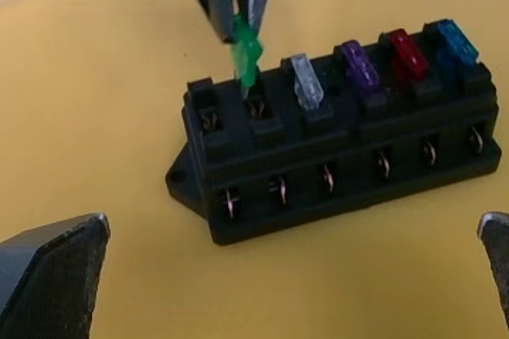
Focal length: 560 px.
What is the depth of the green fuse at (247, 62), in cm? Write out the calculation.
Physical span ~ 2.0 cm
Opposite edges: (247, 24), (247, 91)
Apparent span = 91 - 24 = 67 px
Depth = focal length * physical span / apparent span = 560 * 2.0 / 67 = 16.7 cm
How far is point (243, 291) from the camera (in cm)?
16.3
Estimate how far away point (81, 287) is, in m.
0.091
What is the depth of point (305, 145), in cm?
16.1
